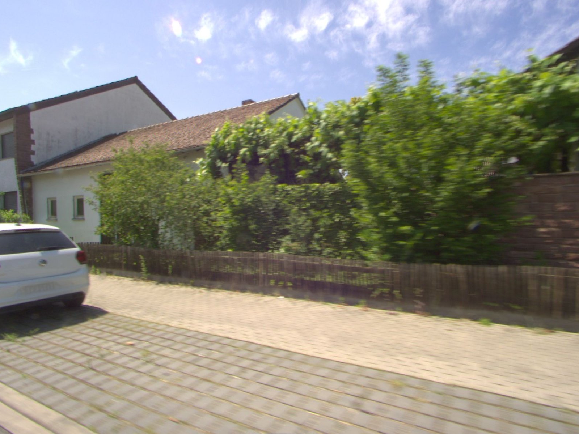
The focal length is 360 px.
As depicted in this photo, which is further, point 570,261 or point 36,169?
point 36,169

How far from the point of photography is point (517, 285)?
479cm

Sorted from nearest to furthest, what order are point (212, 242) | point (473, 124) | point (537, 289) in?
point (537, 289), point (473, 124), point (212, 242)

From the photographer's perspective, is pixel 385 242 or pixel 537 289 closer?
pixel 537 289

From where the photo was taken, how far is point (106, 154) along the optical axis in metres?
14.3

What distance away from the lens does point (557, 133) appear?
20.9 feet

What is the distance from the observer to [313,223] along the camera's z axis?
8.06 metres

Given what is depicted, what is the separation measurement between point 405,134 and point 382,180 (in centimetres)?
96

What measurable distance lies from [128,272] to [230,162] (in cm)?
393

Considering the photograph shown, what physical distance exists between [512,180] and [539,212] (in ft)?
3.16

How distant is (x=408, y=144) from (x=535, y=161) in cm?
276

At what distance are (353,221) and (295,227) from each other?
1.42 metres

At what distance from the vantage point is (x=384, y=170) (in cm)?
585

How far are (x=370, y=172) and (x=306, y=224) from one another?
230 centimetres

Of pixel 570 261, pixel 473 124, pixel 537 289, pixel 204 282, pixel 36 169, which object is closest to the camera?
pixel 537 289

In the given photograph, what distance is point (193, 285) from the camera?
762cm

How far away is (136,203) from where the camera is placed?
9.19 m

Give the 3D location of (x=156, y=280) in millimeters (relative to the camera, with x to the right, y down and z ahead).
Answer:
(-3147, 1429, 8255)

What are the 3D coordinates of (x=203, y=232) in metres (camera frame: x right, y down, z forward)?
(-2.25, 0.38, 9.23)

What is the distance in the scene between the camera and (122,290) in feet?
23.5

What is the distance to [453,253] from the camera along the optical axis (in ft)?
18.0

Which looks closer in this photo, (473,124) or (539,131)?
(473,124)

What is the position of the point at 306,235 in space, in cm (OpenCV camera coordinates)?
(36, 38, 759)
